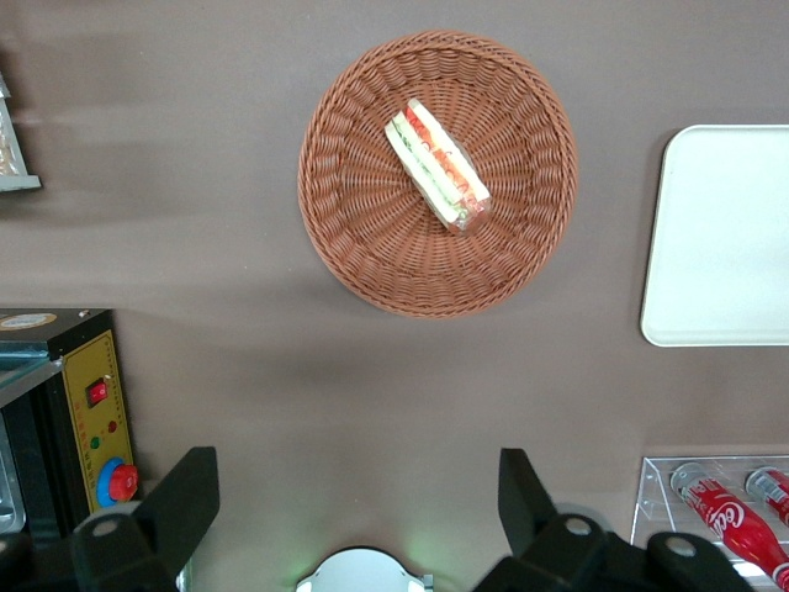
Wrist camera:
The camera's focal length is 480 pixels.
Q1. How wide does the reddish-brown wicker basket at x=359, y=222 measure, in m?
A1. I'd put it at 0.289 m.

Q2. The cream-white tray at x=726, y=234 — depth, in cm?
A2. Roughly 56.9 cm from the viewpoint.

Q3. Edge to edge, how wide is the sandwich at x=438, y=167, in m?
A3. Roughly 0.052 m.

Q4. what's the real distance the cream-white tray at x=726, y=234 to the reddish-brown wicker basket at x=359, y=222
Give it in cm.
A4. Just about 43.9 cm.

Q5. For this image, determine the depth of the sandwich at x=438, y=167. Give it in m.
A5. About 0.452 m.

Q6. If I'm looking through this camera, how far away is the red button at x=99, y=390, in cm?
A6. It's about 55.2 cm away.

